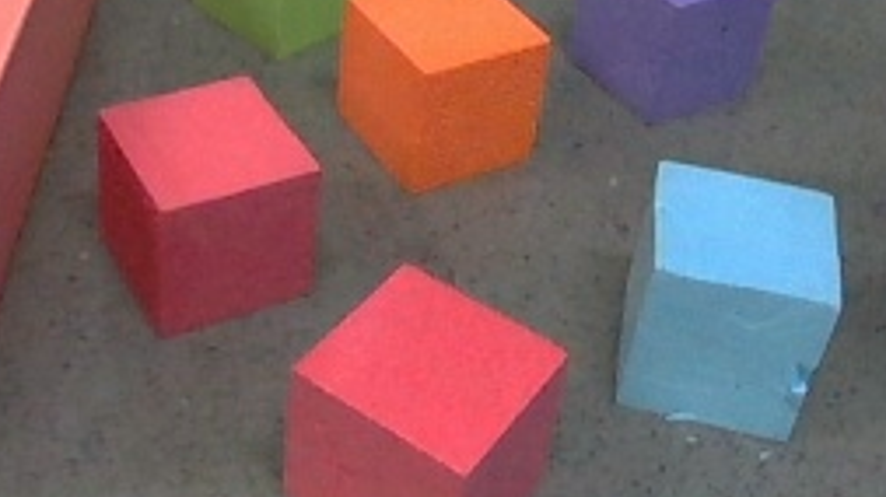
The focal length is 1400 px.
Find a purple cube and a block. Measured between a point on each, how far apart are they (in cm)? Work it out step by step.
Purple cube: at (674, 5), depth ≈ 58.1 cm
Block: at (421, 407), depth ≈ 39.2 cm
Difference in the image plane ≈ 17.4 cm
Depth difference = 58.1 - 39.2 = 18.9 cm
Distance = sqrt(difference in the image plane^2 + depth difference^2) = sqrt(17.4^2 + 18.9^2) = 25.7 cm
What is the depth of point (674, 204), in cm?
46.7
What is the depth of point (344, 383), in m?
0.398
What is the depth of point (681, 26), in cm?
58.6
